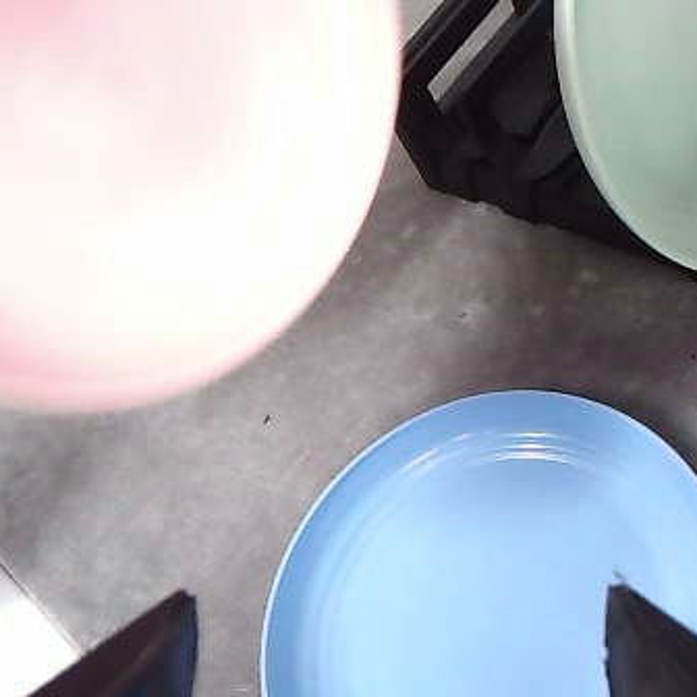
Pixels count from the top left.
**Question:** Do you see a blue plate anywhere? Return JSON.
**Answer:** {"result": true}

